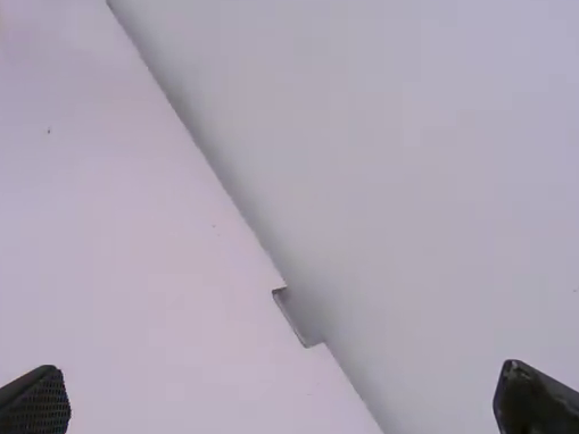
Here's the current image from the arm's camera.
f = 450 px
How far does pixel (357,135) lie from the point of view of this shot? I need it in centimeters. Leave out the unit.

43.5

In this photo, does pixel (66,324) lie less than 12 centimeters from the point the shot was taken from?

no

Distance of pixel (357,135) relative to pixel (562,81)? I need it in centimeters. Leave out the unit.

17.1

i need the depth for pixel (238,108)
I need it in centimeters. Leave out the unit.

53.1

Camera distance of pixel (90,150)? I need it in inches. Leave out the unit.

16.0

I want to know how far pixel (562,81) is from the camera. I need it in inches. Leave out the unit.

13.1

